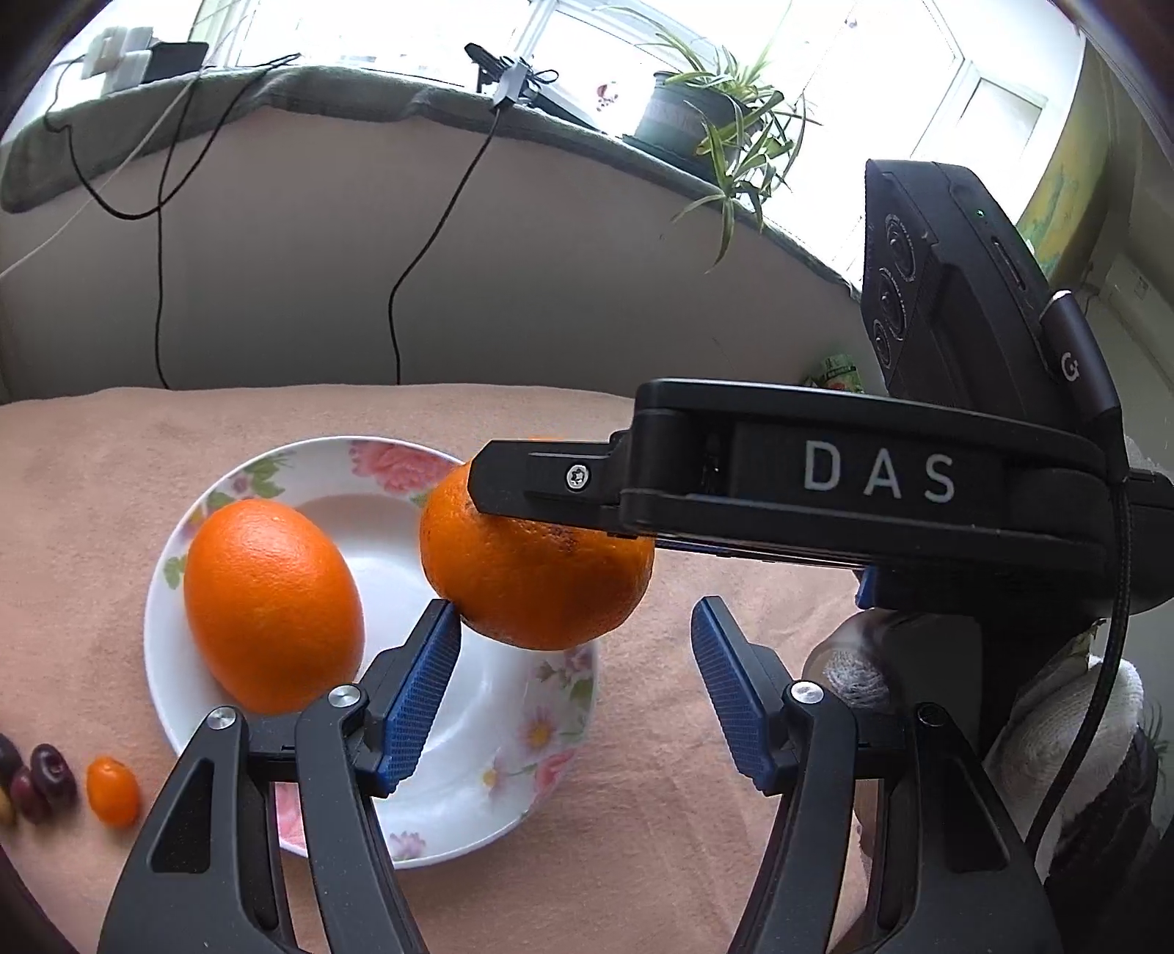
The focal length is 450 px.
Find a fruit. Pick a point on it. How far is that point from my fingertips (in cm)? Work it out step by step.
Where the fingertips would meet: pixel (577, 606), depth ~ 13.1 cm
Fruit: pixel (527, 584), depth ~ 10.9 cm
Ahead = object depth - fingertip depth = 10.9 - 13.1 = -2.2 cm
Right of the fingertips ~ -1.2 cm
Down from the fingertips ~ -1.1 cm
Total distance = sqrt(ahead**2 + right**2 + down**2) = sqrt((-2.2)**2 + (-1.2)**2 + (-1.1)**2) = 2.7 cm
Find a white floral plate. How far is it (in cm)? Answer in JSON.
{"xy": [515, 710], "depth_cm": 15.9}
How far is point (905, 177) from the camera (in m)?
0.066
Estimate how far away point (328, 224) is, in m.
0.272
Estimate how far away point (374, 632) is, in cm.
16.7
